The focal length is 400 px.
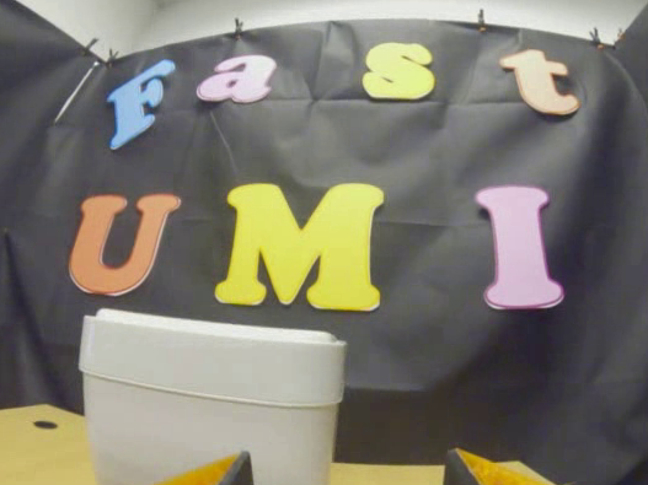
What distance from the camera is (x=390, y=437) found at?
686 mm

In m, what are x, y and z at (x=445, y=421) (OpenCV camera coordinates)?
(0.241, 0.403, 0.679)

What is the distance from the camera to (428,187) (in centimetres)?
85.5

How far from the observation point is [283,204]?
2.918 ft

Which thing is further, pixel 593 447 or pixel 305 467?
pixel 593 447

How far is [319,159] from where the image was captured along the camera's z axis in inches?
36.24

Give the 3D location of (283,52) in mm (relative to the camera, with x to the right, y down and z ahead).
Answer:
(-137, -681, 1091)

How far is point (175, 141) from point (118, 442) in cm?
97.7

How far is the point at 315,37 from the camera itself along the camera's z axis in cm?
108.8

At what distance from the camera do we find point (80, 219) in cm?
97.8

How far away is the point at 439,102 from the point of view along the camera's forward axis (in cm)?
92.8

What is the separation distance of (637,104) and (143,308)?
144.1 cm

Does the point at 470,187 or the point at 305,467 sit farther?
the point at 470,187

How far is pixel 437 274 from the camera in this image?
0.779 m

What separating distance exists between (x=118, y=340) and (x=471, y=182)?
79.8 cm

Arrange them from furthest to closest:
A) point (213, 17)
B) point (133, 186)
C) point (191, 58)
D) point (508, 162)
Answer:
point (213, 17), point (191, 58), point (133, 186), point (508, 162)

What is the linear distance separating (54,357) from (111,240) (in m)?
0.400

